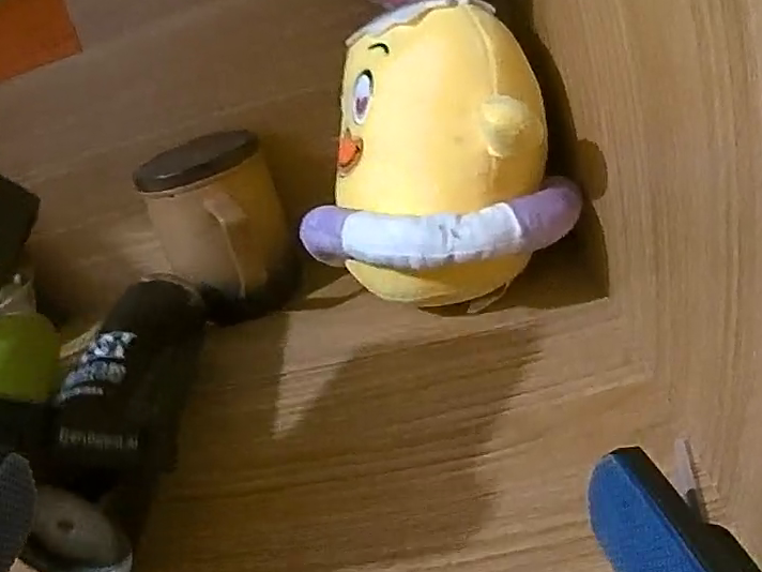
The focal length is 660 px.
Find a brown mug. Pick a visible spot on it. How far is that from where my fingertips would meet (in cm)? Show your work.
Where the fingertips would meet: at (313, 452), depth ≈ 12.9 cm
Brown mug: at (211, 199), depth ≈ 41.1 cm
Forward = object depth - fingertip depth = 41.1 - 12.9 = 28.2 cm
Right of the fingertips ≈ -6.2 cm
Down from the fingertips ≈ -8.0 cm
Total distance = sqrt(forward^2 + right^2 + down^2) = sqrt(28.2^2 + (-6.2)^2 + (-8.0)^2) = 30.0 cm
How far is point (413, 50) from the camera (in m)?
0.329
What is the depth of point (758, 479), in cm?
16.8
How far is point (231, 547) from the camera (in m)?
0.265
